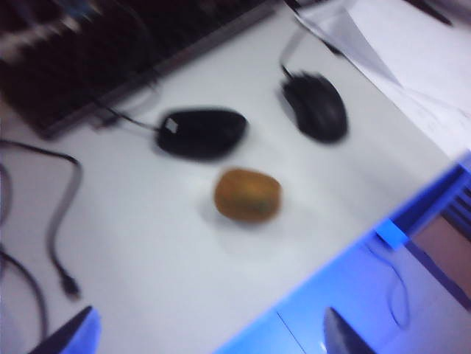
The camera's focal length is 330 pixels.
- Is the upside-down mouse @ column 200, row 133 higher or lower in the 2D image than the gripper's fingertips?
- In the 2D image, the upside-down mouse @ column 200, row 133 appears higher than the gripper's fingertips.
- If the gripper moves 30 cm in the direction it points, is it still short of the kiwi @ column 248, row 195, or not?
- no
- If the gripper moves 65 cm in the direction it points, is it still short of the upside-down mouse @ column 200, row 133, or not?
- no
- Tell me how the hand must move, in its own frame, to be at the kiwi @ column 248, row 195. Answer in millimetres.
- Shift 13 mm right, 83 mm down and 196 mm forward.
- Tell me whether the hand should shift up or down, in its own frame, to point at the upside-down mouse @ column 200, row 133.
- It's down in the gripper's frame.
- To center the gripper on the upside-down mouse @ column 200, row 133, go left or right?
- Left, as far as I can tell.
